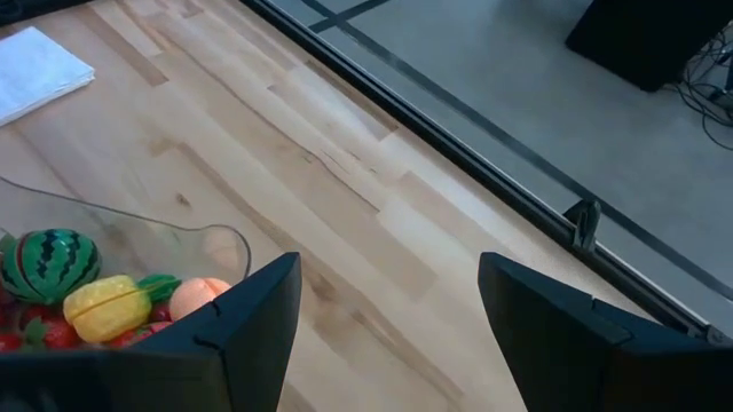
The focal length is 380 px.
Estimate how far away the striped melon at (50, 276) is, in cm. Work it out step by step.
Real size ≈ 5.6 cm
Endpoints: (50, 230), (50, 303)
Apparent size = 303 - 230 = 73 px
Distance = focal length × real size / apparent size = 380 × 5.6 / 73 = 29.2 cm
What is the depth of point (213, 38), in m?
0.54
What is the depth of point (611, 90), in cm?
218.6
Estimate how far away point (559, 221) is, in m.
0.44
